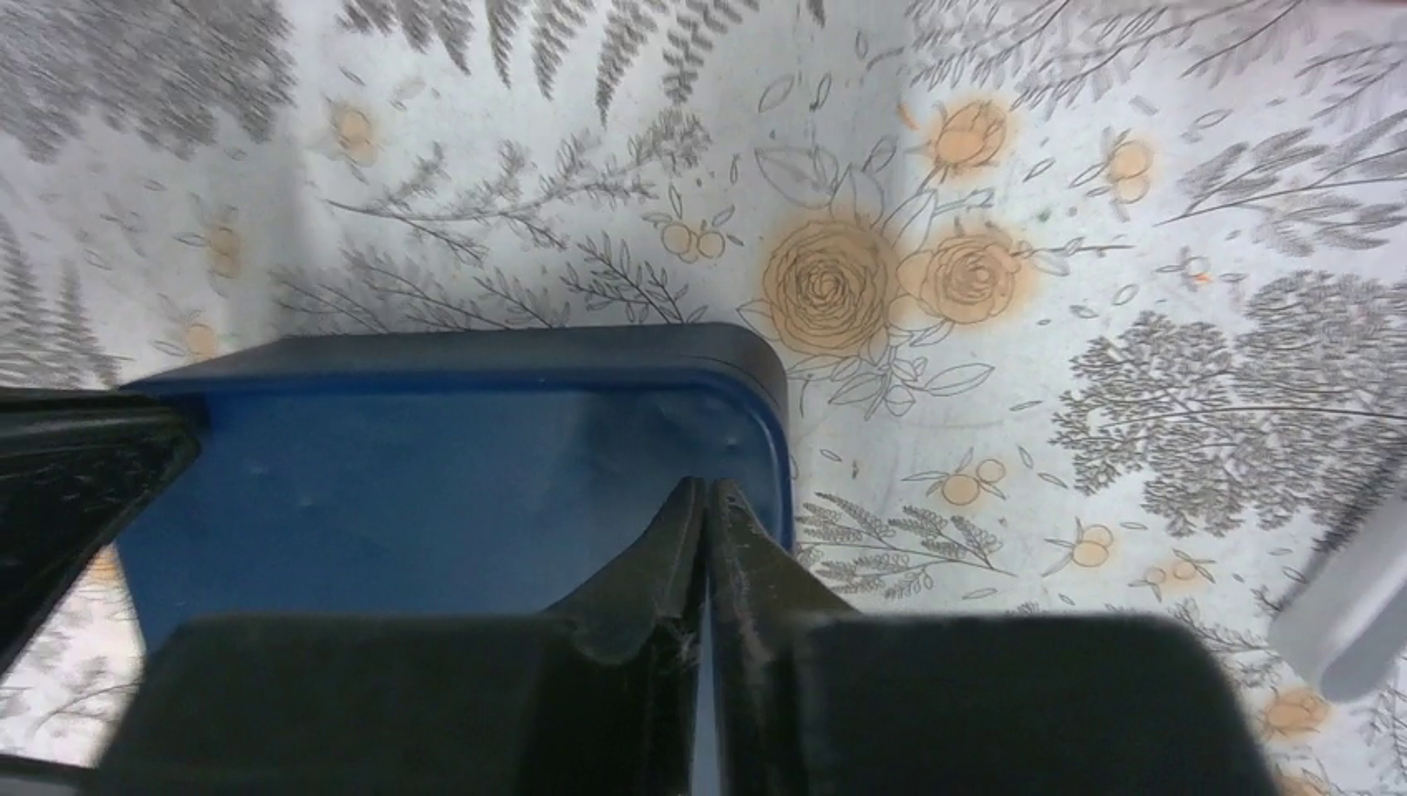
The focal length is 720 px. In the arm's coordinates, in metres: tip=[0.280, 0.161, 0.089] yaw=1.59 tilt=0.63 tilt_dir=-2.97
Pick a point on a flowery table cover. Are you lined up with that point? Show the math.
Flowery table cover: pixel (1037, 208)
Where the gripper would land if it went straight down: (716, 463)
Offset right in the picture: about 0.085 m
Offset up in the picture: about 0.058 m
Picture right, in the arm's axes = (cos(yaw), sin(yaw)) = (cos(1.59), sin(1.59)) = (-0.019, 1.000)
Picture up, in the arm's axes = (-sin(yaw), cos(yaw)) = (-1.000, -0.019)
Move = offset right * picture right + offset up * picture up = 0.085 * (-0.019, 1.000) + 0.058 * (-1.000, -0.019) = (-0.060, 0.084) m
New position = tip + move = (0.280, 0.161) + (-0.060, 0.084) = (0.220, 0.245) m
Distance to move = sqrt((-0.060)^2 + 0.084^2) = 0.103 m
Lined up (within 0.02 m)? 0.103 >= 0.02, so no
